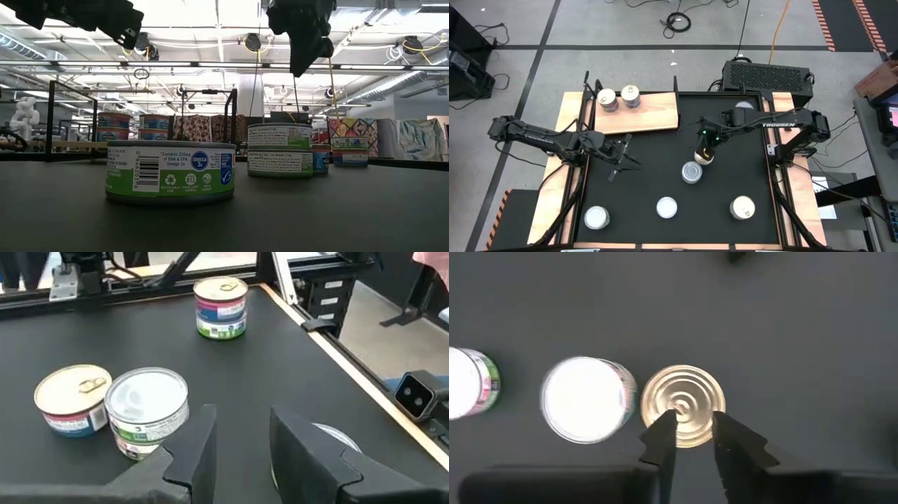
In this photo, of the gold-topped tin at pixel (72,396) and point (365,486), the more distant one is the gold-topped tin at pixel (72,396).
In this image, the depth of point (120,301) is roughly 629 mm.
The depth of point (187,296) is 655 mm.
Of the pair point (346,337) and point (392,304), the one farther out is point (392,304).
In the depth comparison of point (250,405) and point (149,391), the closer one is point (149,391).
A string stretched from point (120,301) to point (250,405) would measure 368 mm.
